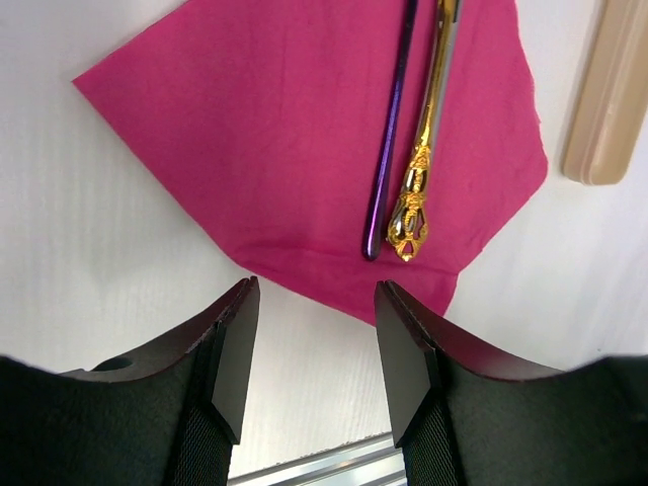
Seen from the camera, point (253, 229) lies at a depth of 18 centimetres.
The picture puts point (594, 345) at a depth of 41 centimetres.
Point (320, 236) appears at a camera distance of 20 centimetres.
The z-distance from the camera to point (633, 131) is 28 centimetres.
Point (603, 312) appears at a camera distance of 39 centimetres.
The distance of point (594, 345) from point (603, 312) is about 4 centimetres.
